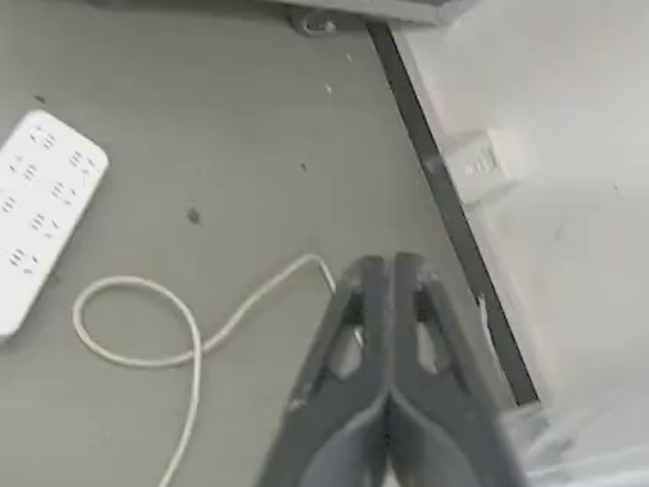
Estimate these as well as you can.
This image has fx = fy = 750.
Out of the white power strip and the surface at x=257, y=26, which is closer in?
the white power strip

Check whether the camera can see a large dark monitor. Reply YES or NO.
NO

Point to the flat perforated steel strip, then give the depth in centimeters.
not visible

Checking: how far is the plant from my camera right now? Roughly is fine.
no plant visible

